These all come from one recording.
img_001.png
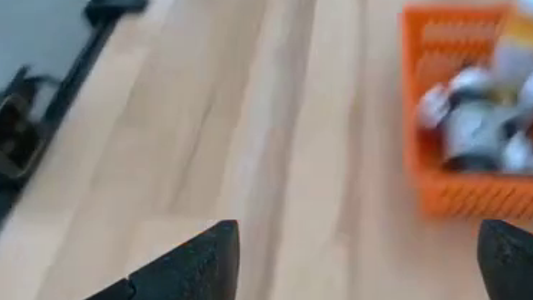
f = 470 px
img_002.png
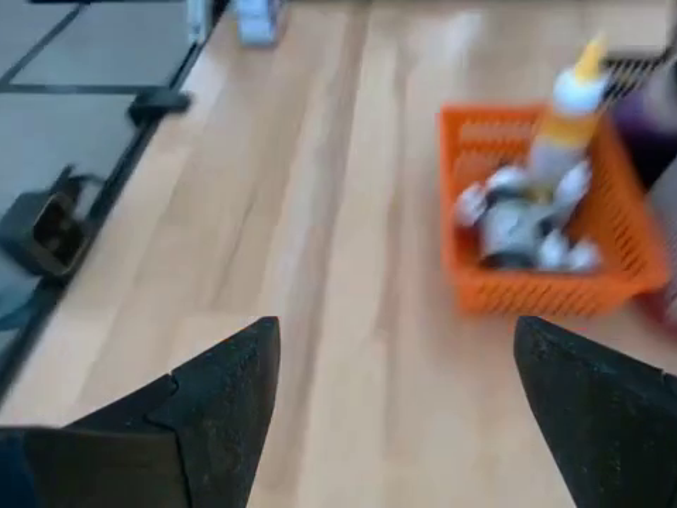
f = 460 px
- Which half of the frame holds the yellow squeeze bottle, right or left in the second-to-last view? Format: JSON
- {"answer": "right"}
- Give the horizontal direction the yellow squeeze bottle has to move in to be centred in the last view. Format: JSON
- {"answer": "left"}
